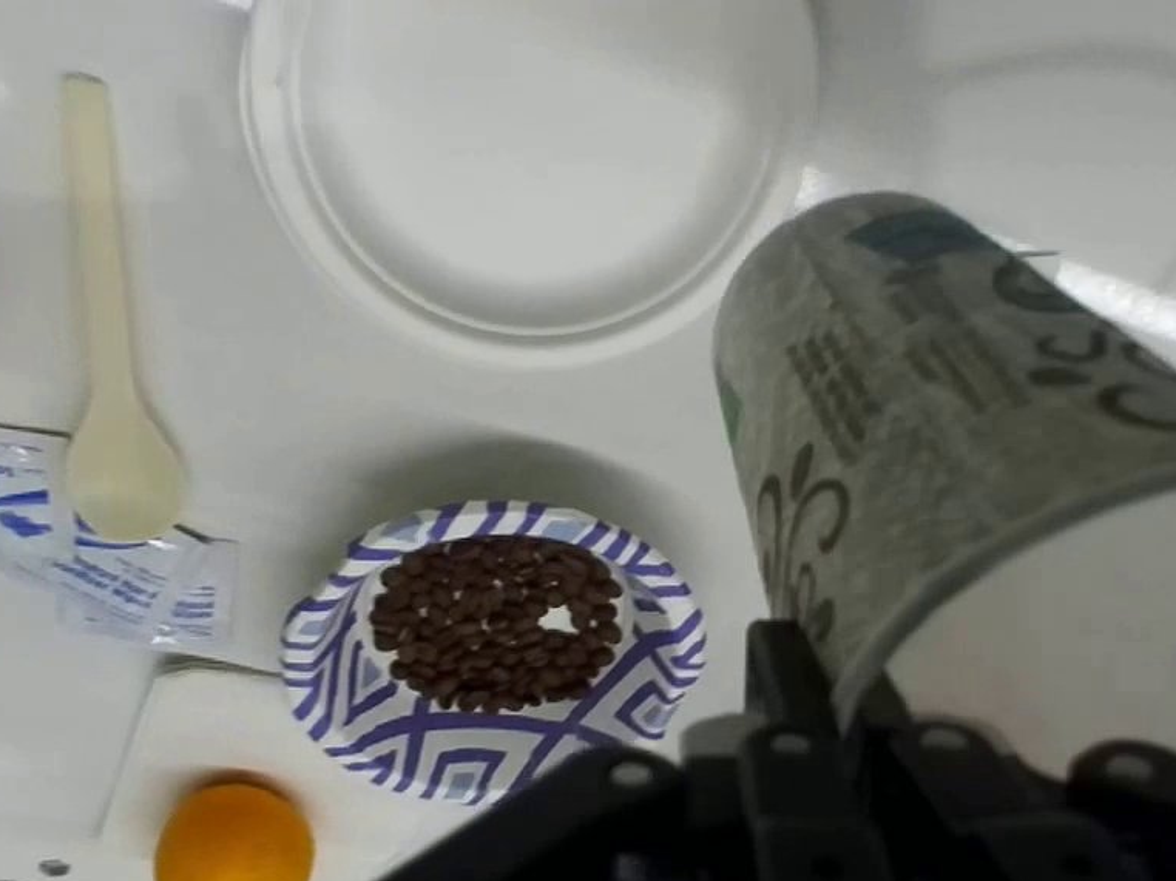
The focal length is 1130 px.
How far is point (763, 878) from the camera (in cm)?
9.6
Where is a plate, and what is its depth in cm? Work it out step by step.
Location: (534, 155)
Opposite edges: (261, 176), (780, 176)
Apparent size = 780 - 261 = 519 px
Real size ≈ 14.2 cm
Distance from the camera = focal length · real size / apparent size = 1130 · 14.2 / 519 = 30.9 cm
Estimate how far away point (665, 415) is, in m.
0.379
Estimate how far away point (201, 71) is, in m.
0.294
